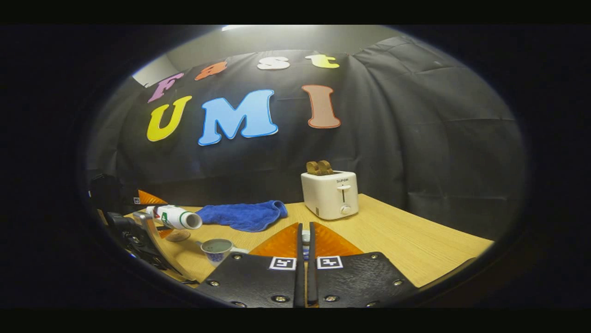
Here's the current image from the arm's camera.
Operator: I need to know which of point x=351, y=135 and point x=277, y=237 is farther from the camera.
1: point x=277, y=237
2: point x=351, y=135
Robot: 2
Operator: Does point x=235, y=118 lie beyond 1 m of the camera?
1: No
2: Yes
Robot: 1
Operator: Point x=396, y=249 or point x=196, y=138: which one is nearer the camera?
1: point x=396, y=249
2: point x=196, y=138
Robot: 1
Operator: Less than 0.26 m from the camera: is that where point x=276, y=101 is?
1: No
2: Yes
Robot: 1
